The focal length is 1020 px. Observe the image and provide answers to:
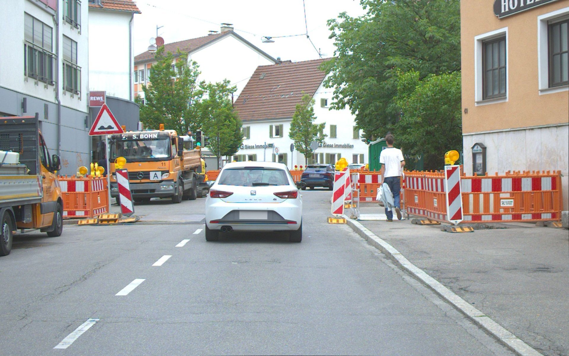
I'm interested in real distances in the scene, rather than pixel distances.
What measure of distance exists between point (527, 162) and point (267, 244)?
7.12 m

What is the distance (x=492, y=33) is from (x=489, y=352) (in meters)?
16.1

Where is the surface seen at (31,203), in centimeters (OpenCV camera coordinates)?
(-421, 48, 1701)

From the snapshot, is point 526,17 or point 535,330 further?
point 526,17

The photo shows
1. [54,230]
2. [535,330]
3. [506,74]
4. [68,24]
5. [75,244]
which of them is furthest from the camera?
[68,24]

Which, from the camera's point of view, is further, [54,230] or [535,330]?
[54,230]

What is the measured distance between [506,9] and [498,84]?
189 cm

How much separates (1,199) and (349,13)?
30460mm

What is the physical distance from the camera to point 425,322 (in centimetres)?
940

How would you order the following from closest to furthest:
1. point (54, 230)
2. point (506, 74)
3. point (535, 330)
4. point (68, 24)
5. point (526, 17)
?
1. point (535, 330)
2. point (54, 230)
3. point (526, 17)
4. point (506, 74)
5. point (68, 24)

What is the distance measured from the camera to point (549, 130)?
68.6ft

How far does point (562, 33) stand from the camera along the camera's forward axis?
2076cm

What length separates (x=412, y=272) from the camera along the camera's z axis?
544 inches

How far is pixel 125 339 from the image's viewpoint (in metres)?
8.53

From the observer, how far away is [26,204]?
54.9ft

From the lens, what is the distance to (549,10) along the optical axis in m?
20.8

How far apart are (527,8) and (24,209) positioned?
11.3 metres

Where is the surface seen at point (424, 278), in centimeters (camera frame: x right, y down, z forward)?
(183, 134, 1313)

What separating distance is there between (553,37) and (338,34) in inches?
625

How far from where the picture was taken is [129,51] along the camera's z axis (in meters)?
58.9

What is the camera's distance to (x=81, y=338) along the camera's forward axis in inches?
338

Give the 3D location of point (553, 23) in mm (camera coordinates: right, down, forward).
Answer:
(5563, -3074, 20850)

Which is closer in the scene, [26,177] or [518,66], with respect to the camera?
[26,177]
